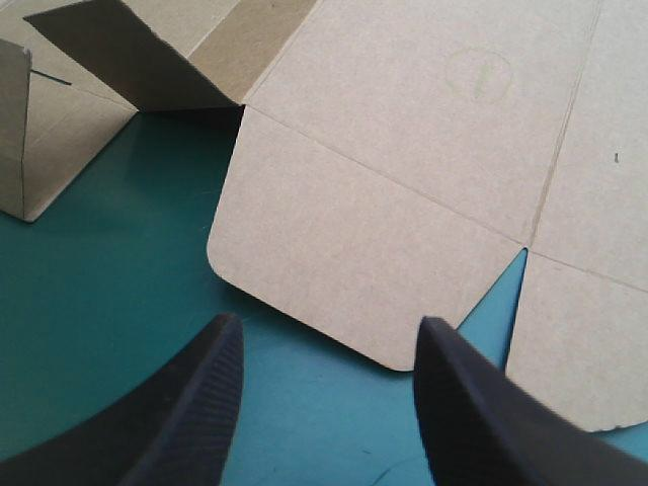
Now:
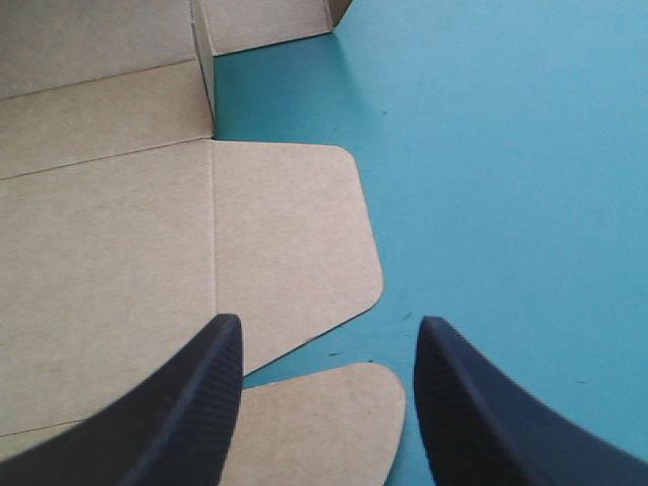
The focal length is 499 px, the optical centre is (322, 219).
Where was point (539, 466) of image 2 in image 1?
on the gripper
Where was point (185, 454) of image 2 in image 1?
on the gripper
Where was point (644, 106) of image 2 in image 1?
out of view
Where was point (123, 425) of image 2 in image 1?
on the gripper
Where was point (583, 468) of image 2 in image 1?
on the gripper
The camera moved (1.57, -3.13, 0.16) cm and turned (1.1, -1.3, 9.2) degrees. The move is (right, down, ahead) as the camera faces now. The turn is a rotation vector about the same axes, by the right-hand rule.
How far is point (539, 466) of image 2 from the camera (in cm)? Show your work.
Match in image 1: it moves with the camera, so can't triangulate
Estimated depth ~ 6.4 cm
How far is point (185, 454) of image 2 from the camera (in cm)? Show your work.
Match in image 1: it moves with the camera, so can't triangulate
Estimated depth ~ 7.9 cm
